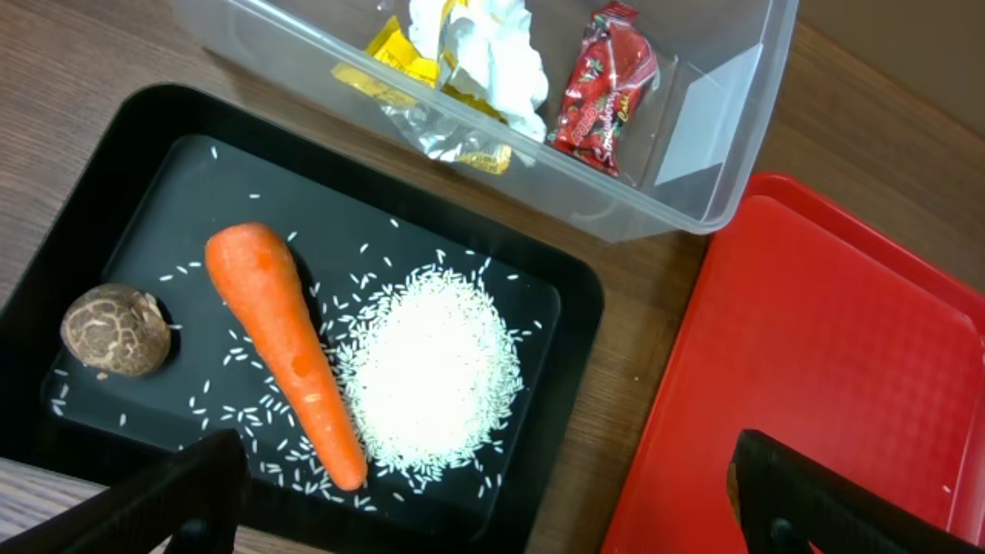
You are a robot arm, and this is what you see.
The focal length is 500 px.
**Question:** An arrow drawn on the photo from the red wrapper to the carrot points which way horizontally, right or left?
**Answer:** left

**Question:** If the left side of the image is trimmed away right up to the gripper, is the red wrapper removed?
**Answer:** no

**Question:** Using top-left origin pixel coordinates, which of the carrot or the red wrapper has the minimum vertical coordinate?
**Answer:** the red wrapper

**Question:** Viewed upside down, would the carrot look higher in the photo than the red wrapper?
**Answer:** yes

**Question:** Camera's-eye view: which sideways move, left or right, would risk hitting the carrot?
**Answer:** left

